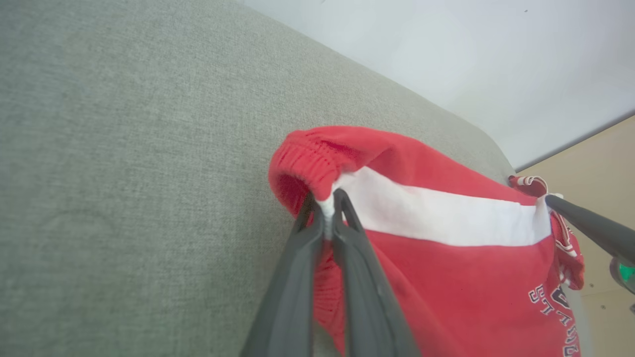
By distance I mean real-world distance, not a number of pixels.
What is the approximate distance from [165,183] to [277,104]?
0.334ft

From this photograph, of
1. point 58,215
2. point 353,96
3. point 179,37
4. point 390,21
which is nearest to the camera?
point 58,215

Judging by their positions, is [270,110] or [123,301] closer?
[123,301]

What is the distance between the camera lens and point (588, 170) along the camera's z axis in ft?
2.92

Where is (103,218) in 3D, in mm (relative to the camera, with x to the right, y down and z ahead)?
(-88, 12, 93)

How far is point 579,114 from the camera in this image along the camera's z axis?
0.85 meters

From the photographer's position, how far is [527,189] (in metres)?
0.38

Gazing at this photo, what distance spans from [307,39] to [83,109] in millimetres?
258

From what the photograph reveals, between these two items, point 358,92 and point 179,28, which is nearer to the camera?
point 179,28

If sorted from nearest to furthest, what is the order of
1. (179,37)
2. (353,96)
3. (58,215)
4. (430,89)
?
(58,215), (179,37), (353,96), (430,89)

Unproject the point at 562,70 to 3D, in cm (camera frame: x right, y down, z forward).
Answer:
(69.4, -33.6, 64.4)

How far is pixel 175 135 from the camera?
126 millimetres

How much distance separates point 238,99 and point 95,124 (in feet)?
0.27

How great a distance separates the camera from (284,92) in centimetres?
19.3

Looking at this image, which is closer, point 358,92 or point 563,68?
point 358,92

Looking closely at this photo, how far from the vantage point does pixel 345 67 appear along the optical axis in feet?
0.99

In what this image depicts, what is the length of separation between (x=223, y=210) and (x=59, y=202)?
63mm

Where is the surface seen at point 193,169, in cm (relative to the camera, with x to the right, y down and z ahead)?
(-6.5, -1.0, 12.2)

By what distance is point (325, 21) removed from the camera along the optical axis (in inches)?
17.45

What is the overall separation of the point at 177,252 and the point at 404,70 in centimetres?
62.0

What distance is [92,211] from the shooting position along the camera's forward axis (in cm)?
9.2

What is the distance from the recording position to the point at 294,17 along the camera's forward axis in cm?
42.6

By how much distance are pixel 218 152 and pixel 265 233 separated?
0.05 metres
